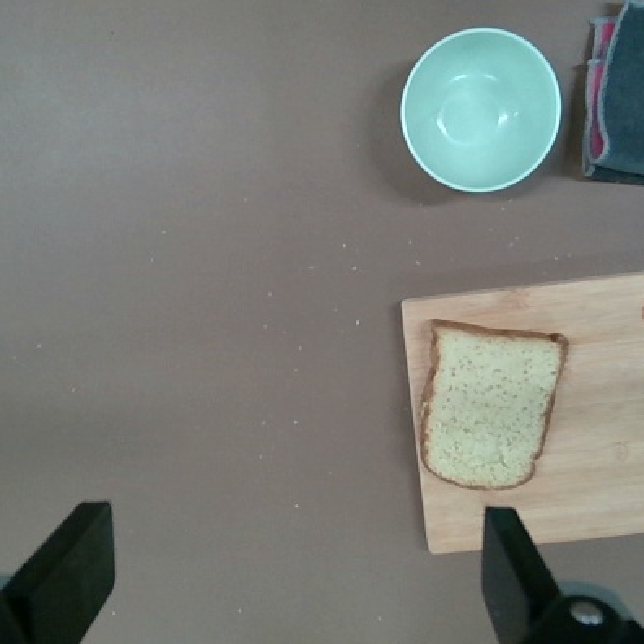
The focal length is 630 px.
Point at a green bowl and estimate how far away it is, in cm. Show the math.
Location: (480, 109)
Edges: (480, 28), (480, 191)
Size in the image = 191 - 28 = 163 px
Physical size ≈ 12.1 cm
Depth = focal length × physical size / size in the image = 630 × 12.1 / 163 = 46.8 cm
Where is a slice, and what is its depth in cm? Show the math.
Location: (488, 399)
Edges: (423, 400), (551, 416)
Size in the image = √((551 - 423)² + (416 - 400)²) = 129 px
Physical size ≈ 11.1 cm
Depth = focal length × physical size / size in the image = 630 × 11.1 / 129 = 54.2 cm
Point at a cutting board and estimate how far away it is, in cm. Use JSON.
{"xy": [607, 480], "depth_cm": 56.4}
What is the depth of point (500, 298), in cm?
53.9
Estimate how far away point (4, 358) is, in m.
0.574
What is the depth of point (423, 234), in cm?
54.4
